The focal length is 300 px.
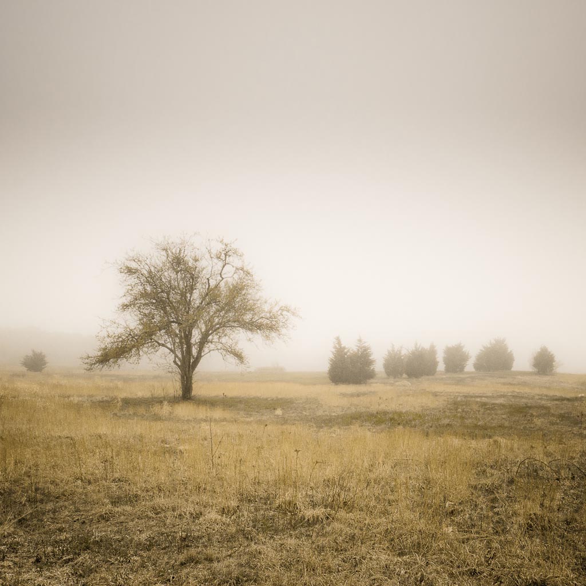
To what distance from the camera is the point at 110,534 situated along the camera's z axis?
150 inches

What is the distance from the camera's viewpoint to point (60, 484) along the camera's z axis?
17.0 ft

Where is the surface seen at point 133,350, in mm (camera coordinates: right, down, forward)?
(-9327, 3354, 17250)

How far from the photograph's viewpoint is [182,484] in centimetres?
531

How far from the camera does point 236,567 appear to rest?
10.5 ft

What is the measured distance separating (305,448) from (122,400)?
14.0 m

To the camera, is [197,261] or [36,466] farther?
[197,261]

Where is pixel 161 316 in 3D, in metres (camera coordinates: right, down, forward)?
(-7.84, 1.41, 17.59)

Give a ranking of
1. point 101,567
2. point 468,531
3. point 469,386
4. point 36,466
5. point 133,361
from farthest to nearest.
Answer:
point 469,386
point 133,361
point 36,466
point 468,531
point 101,567

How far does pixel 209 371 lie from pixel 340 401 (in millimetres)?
41018

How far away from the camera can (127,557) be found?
3.37 metres

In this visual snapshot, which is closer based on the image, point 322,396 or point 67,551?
point 67,551

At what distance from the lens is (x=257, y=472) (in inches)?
229

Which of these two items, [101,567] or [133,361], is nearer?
[101,567]

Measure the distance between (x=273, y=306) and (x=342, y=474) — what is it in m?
14.3

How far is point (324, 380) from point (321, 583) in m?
38.0

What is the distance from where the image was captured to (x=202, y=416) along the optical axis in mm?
13125

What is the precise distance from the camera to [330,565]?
3.23 meters

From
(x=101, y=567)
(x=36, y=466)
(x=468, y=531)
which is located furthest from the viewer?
(x=36, y=466)

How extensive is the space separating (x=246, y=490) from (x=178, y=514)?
122 centimetres

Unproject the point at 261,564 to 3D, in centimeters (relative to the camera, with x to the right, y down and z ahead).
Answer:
(-35, 295, 322)

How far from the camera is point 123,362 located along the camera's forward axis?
19.8m

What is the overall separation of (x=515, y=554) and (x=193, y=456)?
576 cm
